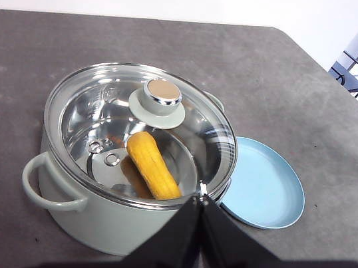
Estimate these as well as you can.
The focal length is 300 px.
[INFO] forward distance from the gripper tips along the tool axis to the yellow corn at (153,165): 10.1 inches
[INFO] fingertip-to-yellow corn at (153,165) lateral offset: 2.5 inches left
